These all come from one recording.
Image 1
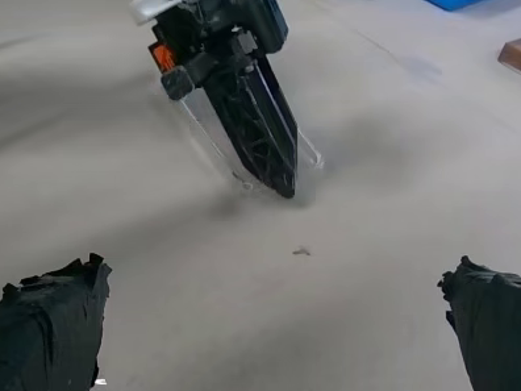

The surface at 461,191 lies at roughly 29.7cm from the camera.
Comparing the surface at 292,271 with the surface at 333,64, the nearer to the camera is the surface at 292,271.
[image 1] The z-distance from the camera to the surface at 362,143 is 31.5cm.
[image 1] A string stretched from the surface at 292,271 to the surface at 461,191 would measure 12.2cm.
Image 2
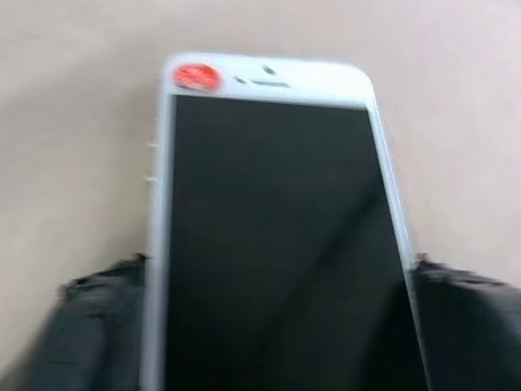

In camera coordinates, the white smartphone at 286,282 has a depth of 9.4cm.
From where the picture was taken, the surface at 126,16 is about 15.7cm away.
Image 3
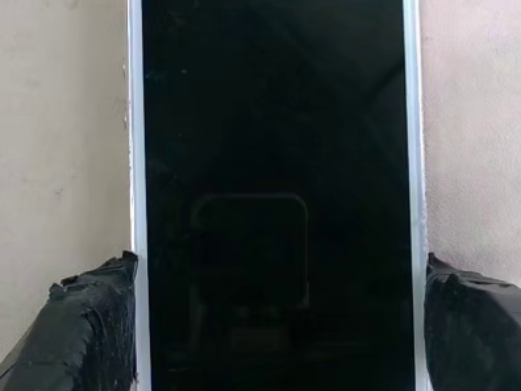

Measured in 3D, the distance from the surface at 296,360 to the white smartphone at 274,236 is 2.3cm.
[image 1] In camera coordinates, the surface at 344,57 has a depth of 40.3cm.
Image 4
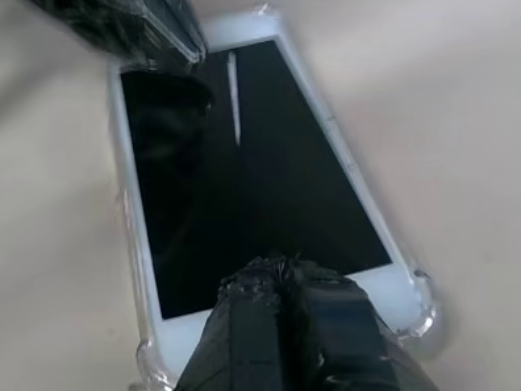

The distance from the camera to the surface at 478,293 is 12.3cm.
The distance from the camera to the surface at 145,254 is 12.4cm.
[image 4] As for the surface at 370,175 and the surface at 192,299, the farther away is the surface at 370,175.
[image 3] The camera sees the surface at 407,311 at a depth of 9.5cm.
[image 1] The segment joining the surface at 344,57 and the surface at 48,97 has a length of 21.5cm.
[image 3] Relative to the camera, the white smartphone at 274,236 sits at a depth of 9.6cm.
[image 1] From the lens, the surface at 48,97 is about 30.9cm away.
